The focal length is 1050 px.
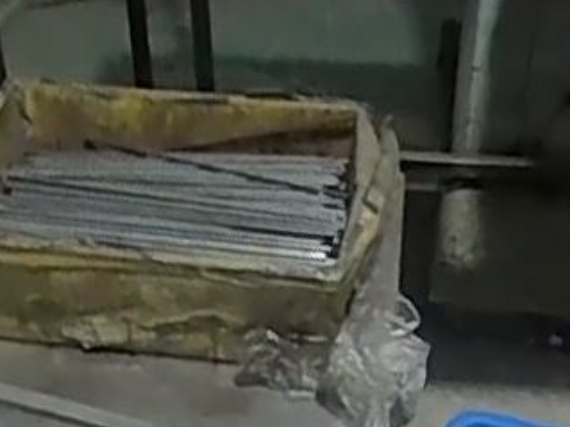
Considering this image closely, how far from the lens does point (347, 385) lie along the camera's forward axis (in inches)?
21.32

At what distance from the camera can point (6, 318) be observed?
0.60 metres

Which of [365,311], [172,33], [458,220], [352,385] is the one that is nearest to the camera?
[352,385]

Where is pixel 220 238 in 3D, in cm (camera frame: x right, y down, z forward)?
(-3.7, 1.4, 60.8)

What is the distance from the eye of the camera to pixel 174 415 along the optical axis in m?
0.56

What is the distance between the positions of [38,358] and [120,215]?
94mm

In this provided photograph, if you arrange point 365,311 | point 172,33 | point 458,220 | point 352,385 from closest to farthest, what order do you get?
point 352,385
point 365,311
point 458,220
point 172,33

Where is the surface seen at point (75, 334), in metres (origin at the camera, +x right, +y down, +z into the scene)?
(-0.118, 0.069, 0.598)

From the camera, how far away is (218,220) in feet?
2.03

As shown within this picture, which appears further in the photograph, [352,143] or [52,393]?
[352,143]

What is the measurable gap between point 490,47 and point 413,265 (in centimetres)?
41.5

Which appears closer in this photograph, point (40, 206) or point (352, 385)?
point (352, 385)

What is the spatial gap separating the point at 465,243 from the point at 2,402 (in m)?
1.33

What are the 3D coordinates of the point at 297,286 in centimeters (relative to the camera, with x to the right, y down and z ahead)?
(0.6, 3.8, 53.7)

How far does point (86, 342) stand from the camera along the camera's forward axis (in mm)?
599

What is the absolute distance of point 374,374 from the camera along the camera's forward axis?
0.55 metres

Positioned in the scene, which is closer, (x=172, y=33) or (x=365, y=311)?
(x=365, y=311)

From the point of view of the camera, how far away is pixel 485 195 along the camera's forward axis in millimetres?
1890

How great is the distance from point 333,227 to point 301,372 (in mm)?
91

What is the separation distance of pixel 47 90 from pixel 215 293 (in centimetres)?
22.6

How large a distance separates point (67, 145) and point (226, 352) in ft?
0.72

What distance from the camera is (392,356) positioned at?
0.57 meters

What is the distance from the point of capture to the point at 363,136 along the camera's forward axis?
66.0 centimetres
